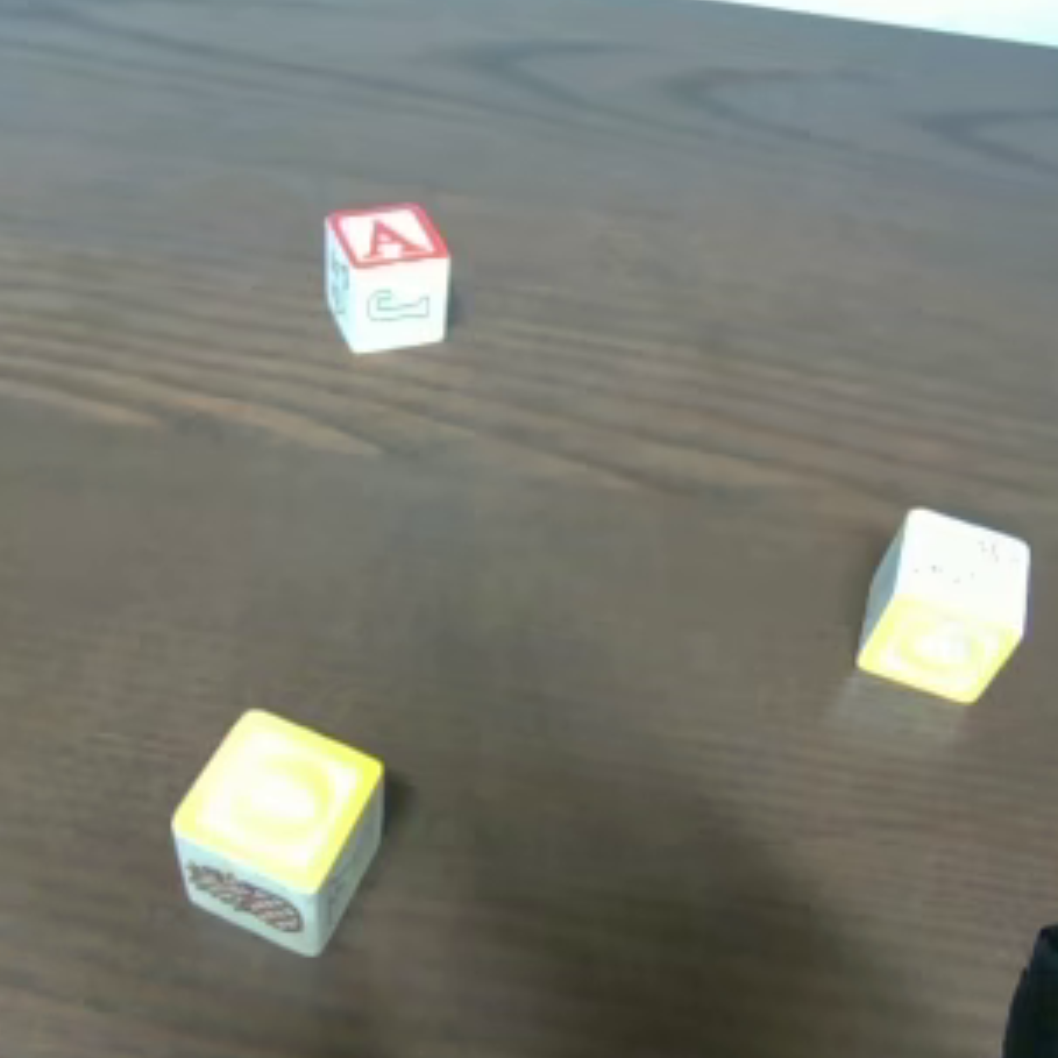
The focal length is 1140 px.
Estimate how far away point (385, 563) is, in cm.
28.9
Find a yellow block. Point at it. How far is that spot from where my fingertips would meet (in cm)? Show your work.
Where the fingertips would meet: pixel (471, 983), depth ≈ 9.5 cm
Yellow block: pixel (277, 801), depth ≈ 20.7 cm
Forward = object depth − fingertip depth = 20.7 − 9.5 = 11.2 cm
Right of the fingertips ≈ -3.6 cm
Down from the fingertips ≈ 0.6 cm
Straight-line distance = √(forward² + right² + down²) = √(11.2² + (-3.6)² + 0.6²) = 11.8 cm
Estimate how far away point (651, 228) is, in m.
0.40
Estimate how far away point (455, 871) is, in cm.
23.6
